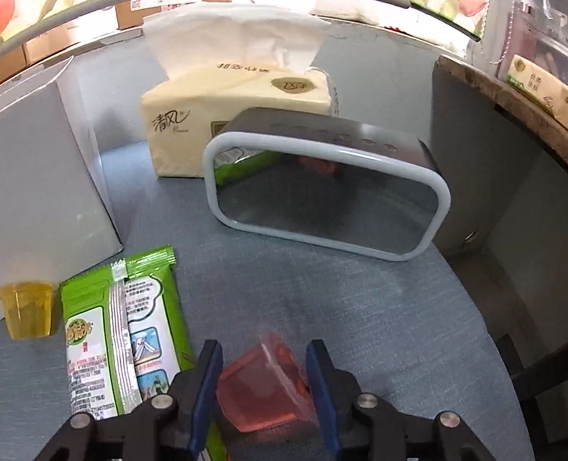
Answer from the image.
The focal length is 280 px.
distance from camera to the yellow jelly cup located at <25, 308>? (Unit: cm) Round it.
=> It's 10 centimeters away.
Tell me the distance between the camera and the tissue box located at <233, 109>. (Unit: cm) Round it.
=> Close to 17 centimeters.
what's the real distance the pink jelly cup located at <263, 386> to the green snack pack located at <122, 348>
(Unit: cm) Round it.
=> Straight line: 7 centimeters.
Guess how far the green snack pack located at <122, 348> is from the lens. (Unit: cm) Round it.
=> Close to 10 centimeters.
